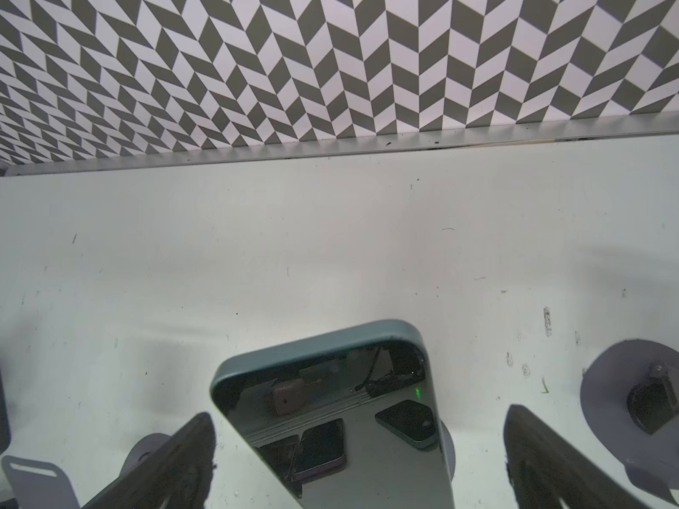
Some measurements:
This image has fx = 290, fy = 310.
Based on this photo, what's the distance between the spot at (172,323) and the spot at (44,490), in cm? 15
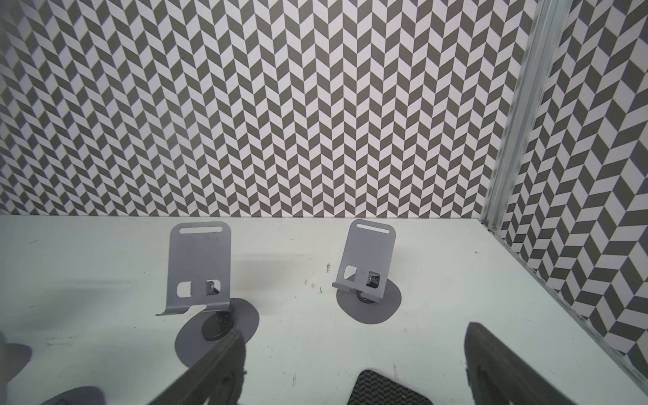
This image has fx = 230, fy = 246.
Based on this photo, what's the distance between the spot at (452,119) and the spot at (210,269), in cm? 45
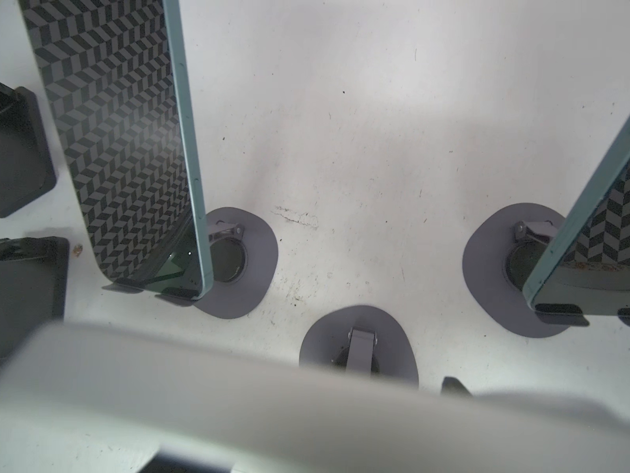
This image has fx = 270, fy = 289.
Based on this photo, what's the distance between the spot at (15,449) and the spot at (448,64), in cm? 46
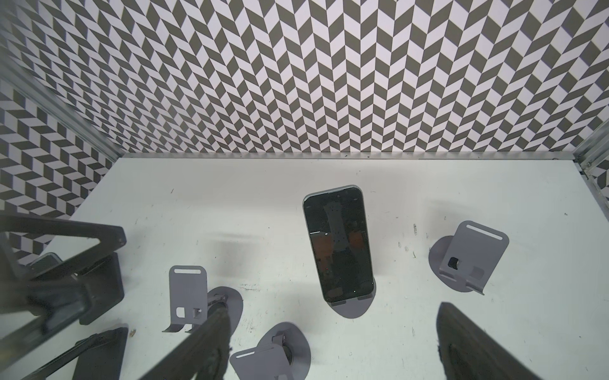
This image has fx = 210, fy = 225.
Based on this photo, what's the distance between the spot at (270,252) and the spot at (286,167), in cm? 20
